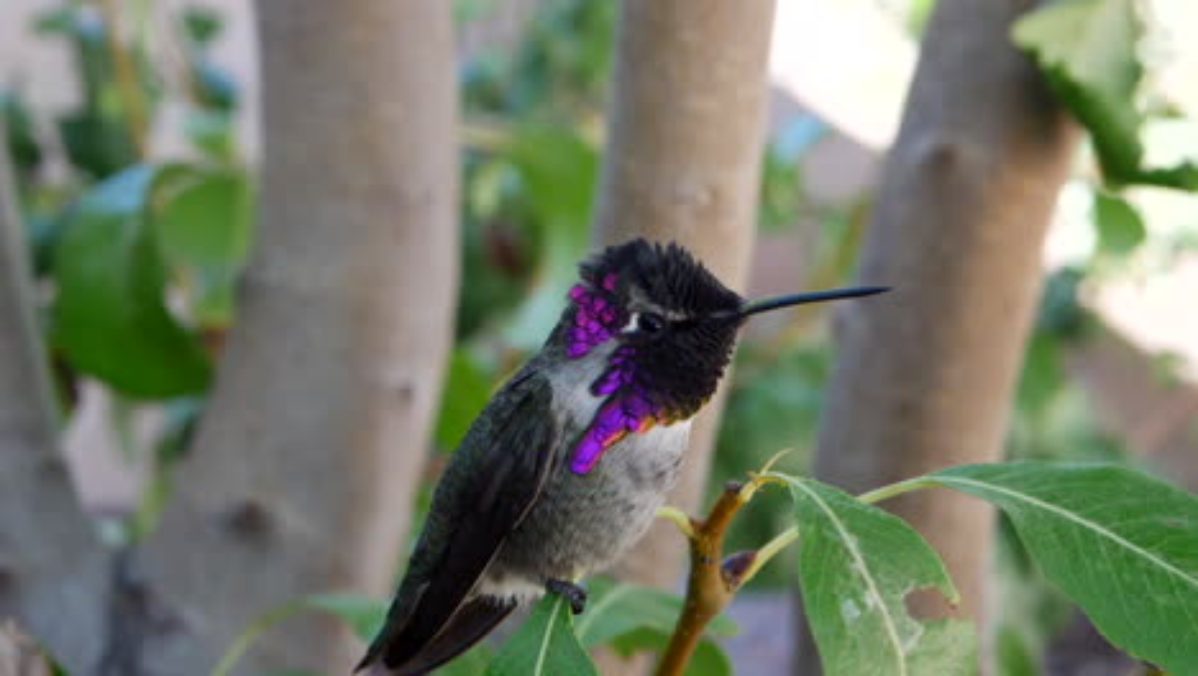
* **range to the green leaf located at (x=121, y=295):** 40.0 centimeters
